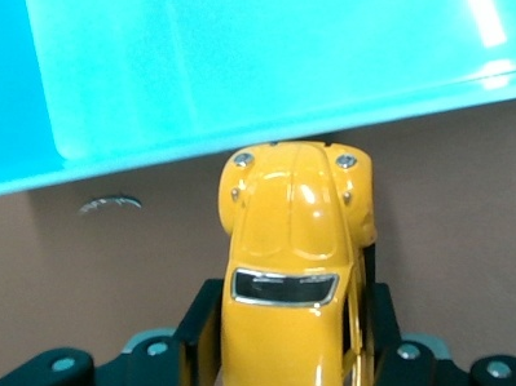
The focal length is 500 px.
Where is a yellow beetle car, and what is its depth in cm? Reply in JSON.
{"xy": [295, 198], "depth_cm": 14.4}
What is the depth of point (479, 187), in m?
0.251
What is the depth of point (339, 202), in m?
0.146
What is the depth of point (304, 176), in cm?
14.6
